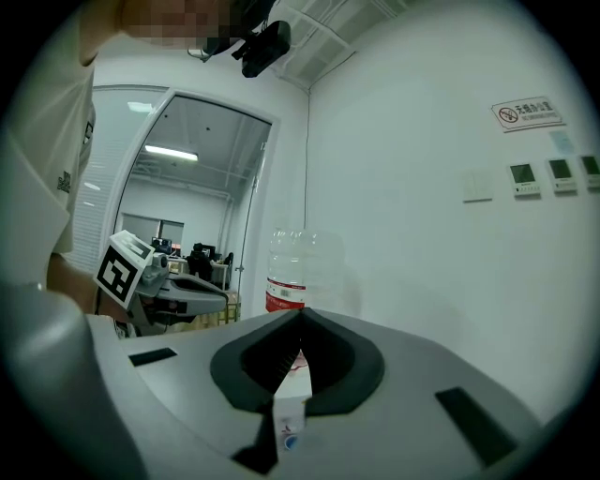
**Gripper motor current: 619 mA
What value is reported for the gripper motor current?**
The gripper motor current is reported as 619 mA.

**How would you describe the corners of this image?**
Dark, with heavy vignetting.

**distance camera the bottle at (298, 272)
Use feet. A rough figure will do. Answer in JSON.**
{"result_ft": 1}

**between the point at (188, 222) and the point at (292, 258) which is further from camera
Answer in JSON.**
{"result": "point at (188, 222)"}

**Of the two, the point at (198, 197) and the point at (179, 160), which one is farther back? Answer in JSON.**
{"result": "point at (198, 197)"}

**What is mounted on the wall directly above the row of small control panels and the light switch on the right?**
A no-smoking sign.

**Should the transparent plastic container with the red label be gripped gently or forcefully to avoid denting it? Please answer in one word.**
Gently.

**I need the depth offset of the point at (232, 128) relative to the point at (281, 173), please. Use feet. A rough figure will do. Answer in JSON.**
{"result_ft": 4}

